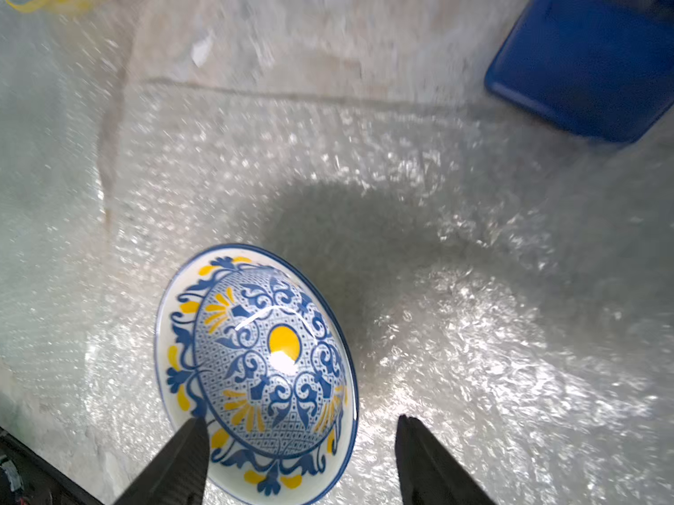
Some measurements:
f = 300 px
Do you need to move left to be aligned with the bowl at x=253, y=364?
yes
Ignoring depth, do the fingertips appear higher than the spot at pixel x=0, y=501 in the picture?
yes
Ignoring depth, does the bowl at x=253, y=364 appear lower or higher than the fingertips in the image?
higher
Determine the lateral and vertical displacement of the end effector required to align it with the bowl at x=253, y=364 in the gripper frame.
0.026 m left; 0.046 m down
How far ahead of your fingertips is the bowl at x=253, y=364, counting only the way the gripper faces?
about 0.076 m
